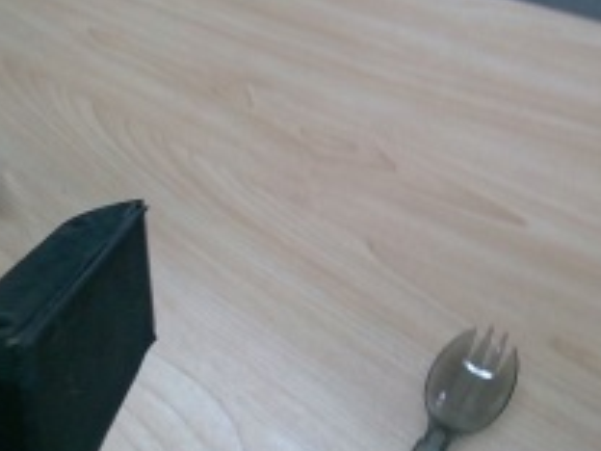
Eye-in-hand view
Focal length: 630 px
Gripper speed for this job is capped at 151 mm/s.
What's the camera's distance to the spork seen at 457,403? A rough figure will do. Tell me briefly.
Answer: It's about 23 centimetres away.
Which of the spot at 79,200 and the spot at 325,420 is at the greater distance from the camera? Tell me briefly.
Answer: I think the spot at 79,200.
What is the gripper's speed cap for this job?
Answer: 151 mm/s
What depth does the camera see the spot at 252,313 at? A rough figure will do. Tell me briefly.
Answer: 28 centimetres from the camera.
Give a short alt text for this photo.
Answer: Translucent grey spork on a wooden table
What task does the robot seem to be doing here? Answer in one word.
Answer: Grasping
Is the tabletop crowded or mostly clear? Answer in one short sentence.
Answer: The tabletop is mostly clear.
